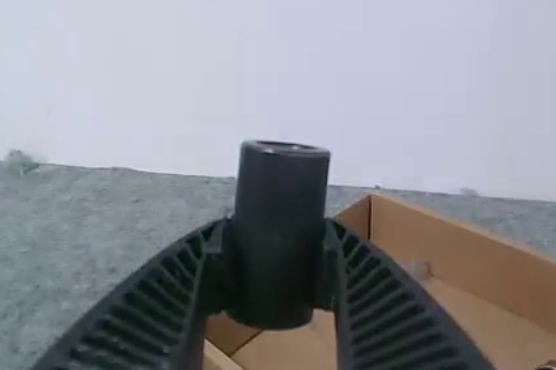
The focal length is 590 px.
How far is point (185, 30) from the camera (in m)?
0.449
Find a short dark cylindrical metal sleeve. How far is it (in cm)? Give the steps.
Position in the image: (276, 224)
Opposite edges: (231, 229), (321, 241)
Span in the image = √((321 - 231)² + (241 - 229)²) = 91 px
True span ≈ 1.9 cm
Distance = focal length × true span / span in the image = 590 × 1.9 / 91 = 12.3 cm
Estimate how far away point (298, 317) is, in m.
0.122
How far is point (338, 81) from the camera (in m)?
0.431
